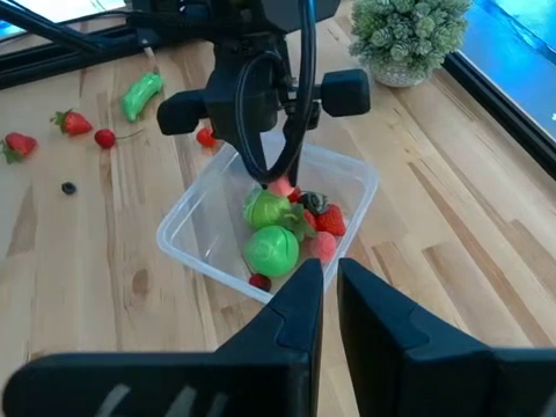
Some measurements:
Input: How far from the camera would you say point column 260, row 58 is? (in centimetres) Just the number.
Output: 27.8
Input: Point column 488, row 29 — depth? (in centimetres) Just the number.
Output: 218.2
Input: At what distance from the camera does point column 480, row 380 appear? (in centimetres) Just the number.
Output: 3.7
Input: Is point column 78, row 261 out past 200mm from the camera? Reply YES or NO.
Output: YES
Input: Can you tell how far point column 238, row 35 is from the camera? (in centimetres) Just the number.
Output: 27.6
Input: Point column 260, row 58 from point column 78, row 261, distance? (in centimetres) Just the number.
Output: 31.5
